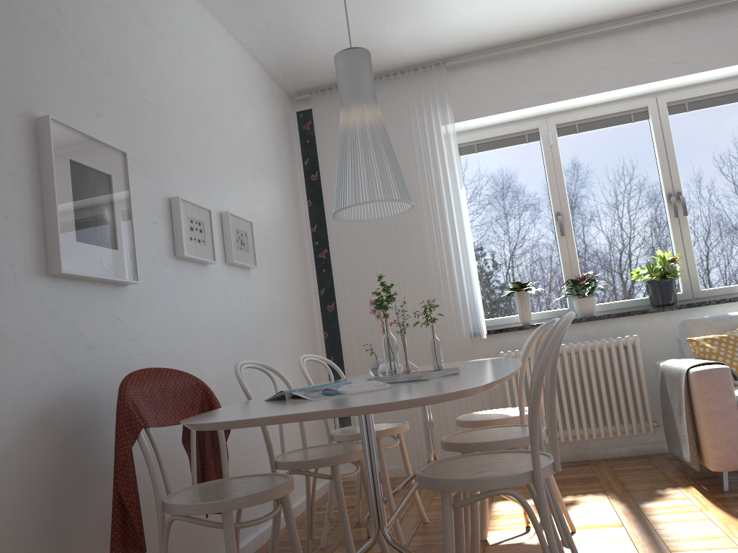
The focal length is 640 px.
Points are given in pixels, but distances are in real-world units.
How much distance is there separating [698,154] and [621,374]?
167cm

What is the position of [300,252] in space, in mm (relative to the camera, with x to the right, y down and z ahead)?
(-492, -252, 4565)

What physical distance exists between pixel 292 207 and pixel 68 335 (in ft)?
8.59

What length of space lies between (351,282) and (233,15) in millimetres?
1909

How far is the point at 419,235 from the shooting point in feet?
14.8

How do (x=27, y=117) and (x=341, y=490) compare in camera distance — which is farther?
(x=341, y=490)

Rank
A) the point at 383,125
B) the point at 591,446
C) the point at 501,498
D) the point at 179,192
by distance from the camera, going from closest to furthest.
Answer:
the point at 383,125
the point at 179,192
the point at 501,498
the point at 591,446

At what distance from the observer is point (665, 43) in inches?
170

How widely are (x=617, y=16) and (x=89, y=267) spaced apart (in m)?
3.81

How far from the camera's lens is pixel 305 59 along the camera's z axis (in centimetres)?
433

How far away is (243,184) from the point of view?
12.2 feet

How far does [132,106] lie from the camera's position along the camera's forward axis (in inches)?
105

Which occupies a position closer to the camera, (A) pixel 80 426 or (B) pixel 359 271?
(A) pixel 80 426

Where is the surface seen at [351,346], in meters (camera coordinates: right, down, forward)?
(-0.13, 0.42, 4.58)

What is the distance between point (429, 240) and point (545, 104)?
1247 millimetres

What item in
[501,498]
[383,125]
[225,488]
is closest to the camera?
[225,488]

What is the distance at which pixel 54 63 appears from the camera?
7.28 ft

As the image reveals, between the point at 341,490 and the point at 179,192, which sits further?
the point at 179,192

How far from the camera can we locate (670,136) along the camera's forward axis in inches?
176

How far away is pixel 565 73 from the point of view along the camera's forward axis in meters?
4.46

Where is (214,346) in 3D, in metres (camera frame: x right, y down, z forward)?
(-0.74, 0.28, 3.06)

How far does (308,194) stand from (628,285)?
2.41 meters

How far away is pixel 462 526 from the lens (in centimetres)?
199
